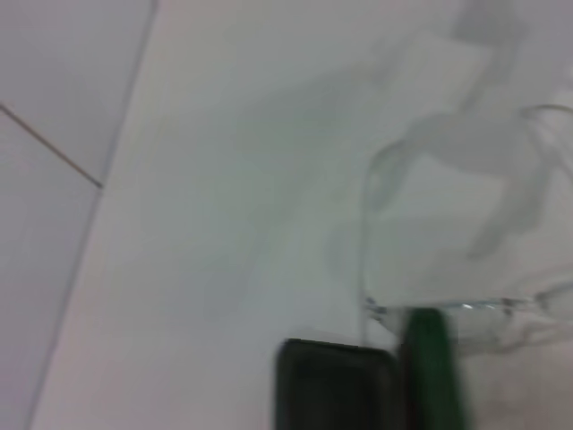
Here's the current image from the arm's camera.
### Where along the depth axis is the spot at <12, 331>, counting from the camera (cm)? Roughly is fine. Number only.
37

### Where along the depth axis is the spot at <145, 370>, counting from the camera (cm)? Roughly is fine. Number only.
36

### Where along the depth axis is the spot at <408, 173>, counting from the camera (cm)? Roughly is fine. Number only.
35

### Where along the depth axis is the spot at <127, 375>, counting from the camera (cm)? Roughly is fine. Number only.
36

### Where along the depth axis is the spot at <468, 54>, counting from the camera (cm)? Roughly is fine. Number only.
37

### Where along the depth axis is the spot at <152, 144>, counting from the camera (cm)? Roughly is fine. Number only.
47

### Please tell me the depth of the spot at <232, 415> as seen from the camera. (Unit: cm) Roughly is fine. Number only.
32

